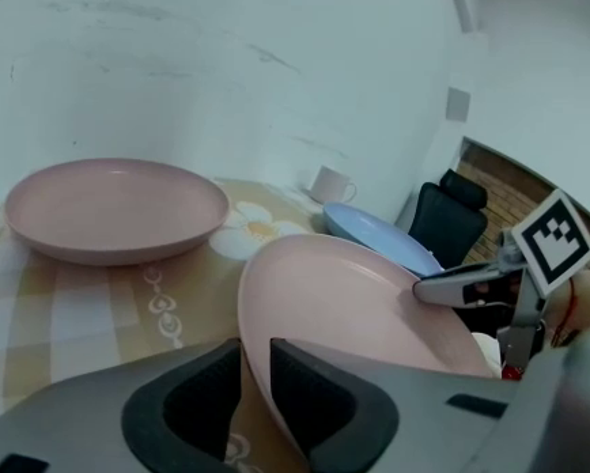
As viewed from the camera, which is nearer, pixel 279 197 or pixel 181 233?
pixel 181 233

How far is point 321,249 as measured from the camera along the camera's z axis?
0.731 feet

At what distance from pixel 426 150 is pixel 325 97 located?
1.075m

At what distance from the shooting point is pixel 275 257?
17.9 centimetres

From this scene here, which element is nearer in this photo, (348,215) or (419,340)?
(419,340)

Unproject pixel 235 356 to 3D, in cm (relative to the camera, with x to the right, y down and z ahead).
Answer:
(-2.7, 5.9, 8.7)

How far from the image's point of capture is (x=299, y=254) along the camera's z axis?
20.5 centimetres

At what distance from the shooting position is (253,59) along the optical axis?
1.110 feet

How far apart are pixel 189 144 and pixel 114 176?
16.7 cm

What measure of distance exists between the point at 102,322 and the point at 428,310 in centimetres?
29.6

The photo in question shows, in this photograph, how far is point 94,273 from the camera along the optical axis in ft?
0.354

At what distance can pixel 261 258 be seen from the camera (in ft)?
0.530

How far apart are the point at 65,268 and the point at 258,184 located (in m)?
0.439

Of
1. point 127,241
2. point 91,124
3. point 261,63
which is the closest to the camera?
point 127,241

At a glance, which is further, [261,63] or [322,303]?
[261,63]

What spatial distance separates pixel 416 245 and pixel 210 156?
19.00 inches

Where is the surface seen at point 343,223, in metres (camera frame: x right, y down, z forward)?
(0.099, -0.027, 0.426)

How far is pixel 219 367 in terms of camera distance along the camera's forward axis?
74 mm

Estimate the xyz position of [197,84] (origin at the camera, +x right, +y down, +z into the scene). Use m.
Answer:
(-0.166, -0.285, 0.300)

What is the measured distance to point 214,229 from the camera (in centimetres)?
17.7

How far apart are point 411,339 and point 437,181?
1.530 metres

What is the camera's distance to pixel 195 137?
1.150 ft

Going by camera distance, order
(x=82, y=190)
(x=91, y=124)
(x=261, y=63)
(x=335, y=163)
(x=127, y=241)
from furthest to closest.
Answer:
1. (x=335, y=163)
2. (x=261, y=63)
3. (x=91, y=124)
4. (x=82, y=190)
5. (x=127, y=241)
